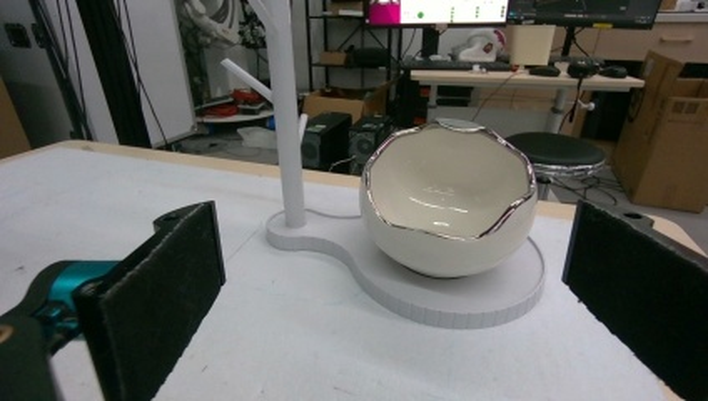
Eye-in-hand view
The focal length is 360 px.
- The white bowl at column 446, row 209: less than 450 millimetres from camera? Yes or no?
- Yes.
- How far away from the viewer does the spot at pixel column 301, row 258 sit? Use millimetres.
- 333 millimetres.
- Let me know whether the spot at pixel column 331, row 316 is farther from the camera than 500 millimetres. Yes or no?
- No.
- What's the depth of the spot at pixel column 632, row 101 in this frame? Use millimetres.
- 1922 millimetres.
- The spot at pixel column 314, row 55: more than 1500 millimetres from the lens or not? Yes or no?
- Yes.
